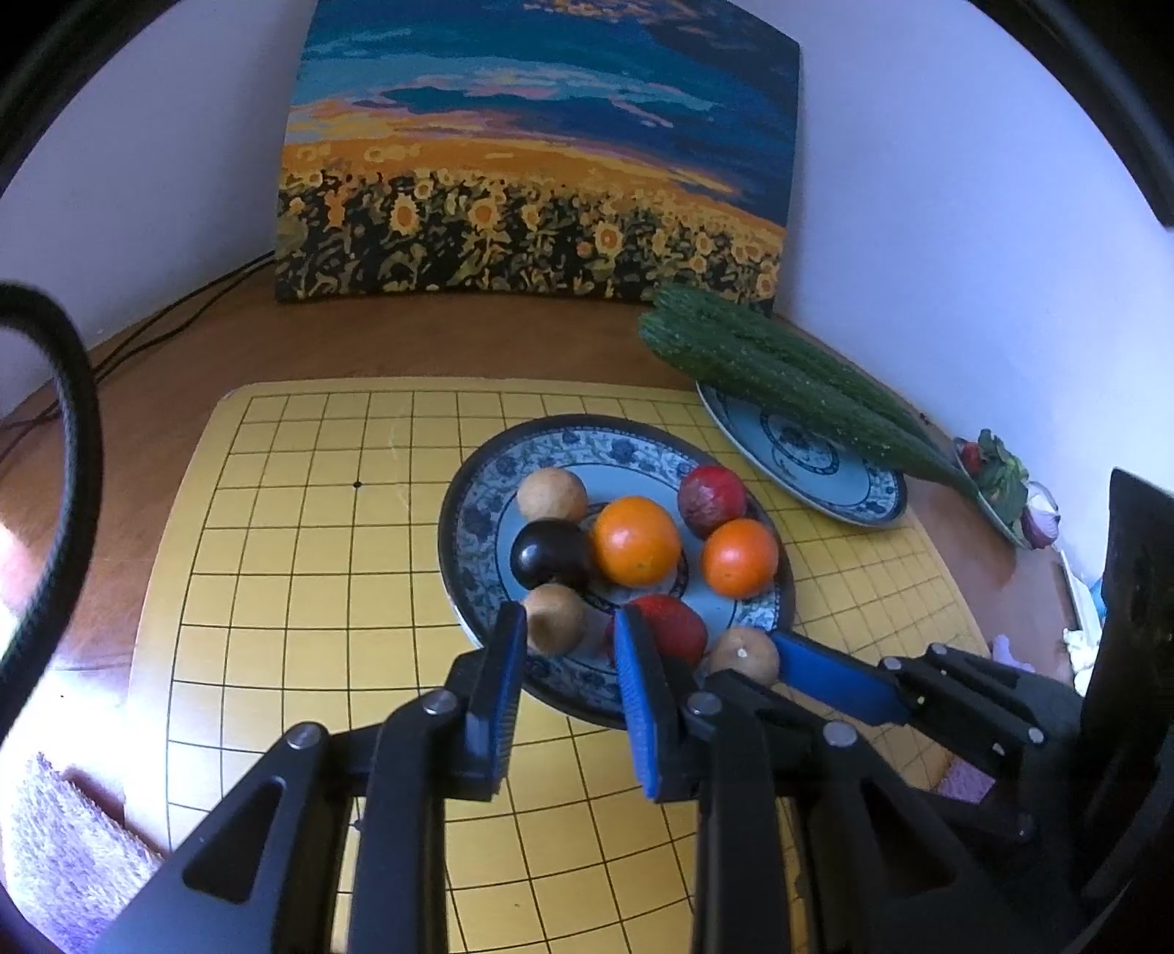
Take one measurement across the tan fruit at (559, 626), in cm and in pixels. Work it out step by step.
Real size ~ 2.3 cm
Edge pixels: (553, 583), (563, 654)
Apparent size = sqrt((563 - 553)**2 + (654 - 583)**2) = 72 px
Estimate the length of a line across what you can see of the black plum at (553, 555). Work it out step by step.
Real size ~ 2.8 cm
Edge pixels: (510, 555), (592, 555)
Apparent size = 592 - 510 = 82 px
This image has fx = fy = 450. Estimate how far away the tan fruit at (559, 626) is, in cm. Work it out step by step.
Distance from the camera = focal length * real size / apparent size = 450 * 2.3 / 72 = 14.4 cm
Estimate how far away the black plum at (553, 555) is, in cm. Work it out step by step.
Distance from the camera = focal length * real size / apparent size = 450 * 2.8 / 82 = 15.4 cm
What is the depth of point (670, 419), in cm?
26.2
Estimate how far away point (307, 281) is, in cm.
26.9
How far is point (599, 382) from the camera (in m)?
0.276
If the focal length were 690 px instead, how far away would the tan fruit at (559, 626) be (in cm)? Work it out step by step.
Distance from the camera = focal length * real size / apparent size = 690 * 2.3 / 72 = 22.0 cm
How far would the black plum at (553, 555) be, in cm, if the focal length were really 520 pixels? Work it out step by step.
Distance from the camera = focal length * real size / apparent size = 520 * 2.8 / 82 = 17.8 cm
